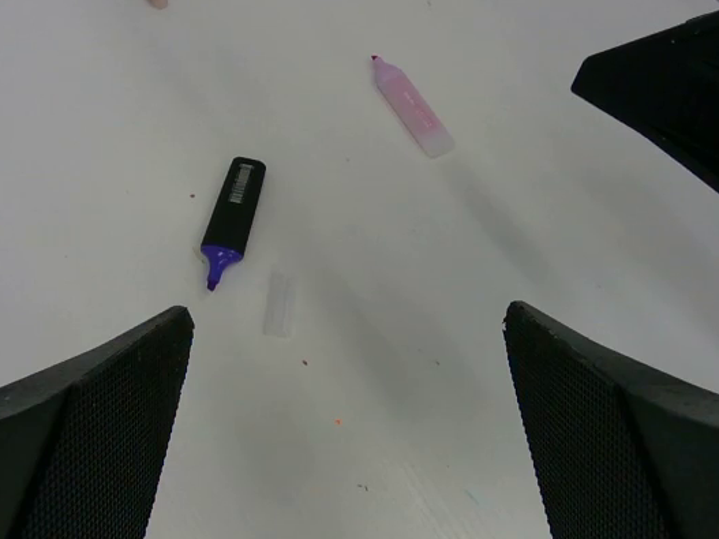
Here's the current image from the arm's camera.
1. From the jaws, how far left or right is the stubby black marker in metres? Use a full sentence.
With respect to the gripper tips, the lateral displacement of the stubby black marker is 0.07 m to the left.
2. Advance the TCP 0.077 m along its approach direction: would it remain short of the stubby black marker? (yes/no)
yes
